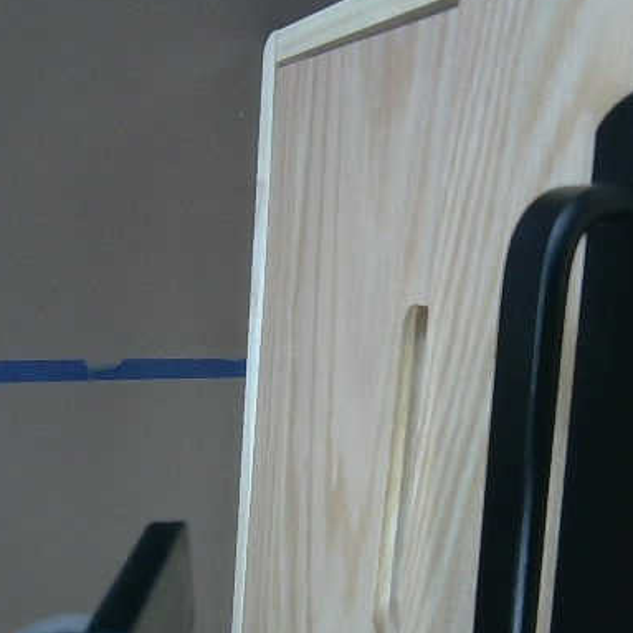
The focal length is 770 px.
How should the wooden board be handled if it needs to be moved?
Hold it firmly by its outer edges and keep it level.
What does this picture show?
It shows a close view of a pale wooden panel with a slot in it, next to a grey-brown surface marked with blue tape, with black parts partly in view.
What advance is still needed to bring the fingertips level with the point near x=575, y=460? (Unit: centimetres)
2.4
Determine the left-right offset of the point near x=575, y=460 from the fingertips. (Unit: centimetres) Count left as positive.
-3.7
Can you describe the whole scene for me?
A light wooden board with a raised edge and a long, narrow slot lies on a plain grey-brown surface. A strip of blue tape runs across that surface to the left of the board. Black parts stick into view on the right and at the lower left.
